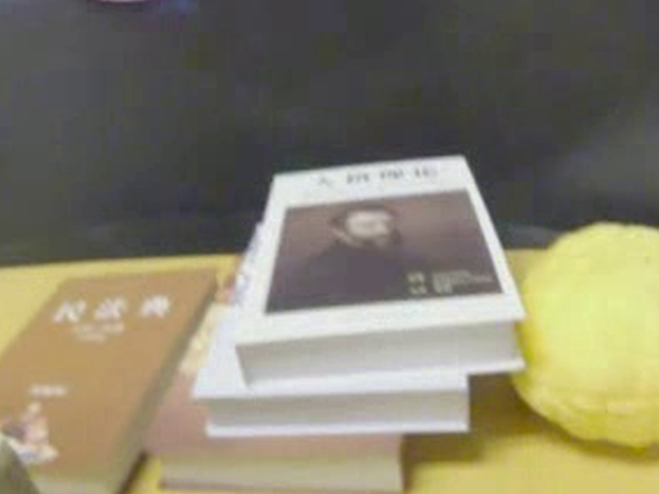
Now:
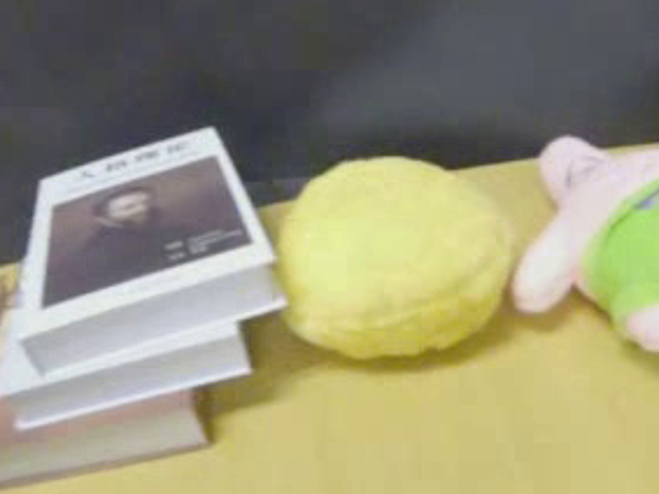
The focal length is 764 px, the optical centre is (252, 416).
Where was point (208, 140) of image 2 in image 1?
[458, 171]
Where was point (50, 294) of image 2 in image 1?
[273, 302]
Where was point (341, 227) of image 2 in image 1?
[593, 295]
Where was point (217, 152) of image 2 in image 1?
[468, 186]
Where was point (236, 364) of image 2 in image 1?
[455, 418]
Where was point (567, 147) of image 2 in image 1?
out of view
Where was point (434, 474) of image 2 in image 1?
out of view
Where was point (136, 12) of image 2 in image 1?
[408, 24]
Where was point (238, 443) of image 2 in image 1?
out of view
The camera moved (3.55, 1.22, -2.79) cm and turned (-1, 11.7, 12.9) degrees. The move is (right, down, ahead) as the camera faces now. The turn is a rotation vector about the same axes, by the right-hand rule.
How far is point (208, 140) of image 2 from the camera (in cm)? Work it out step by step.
In image 1: (458, 171)
Lens distortion: too large to triangulate
Depth by eye ≈ 64.1 cm
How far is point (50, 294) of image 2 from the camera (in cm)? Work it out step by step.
In image 1: (273, 302)
Lens distortion: too large to triangulate
Depth by eye ≈ 48.5 cm
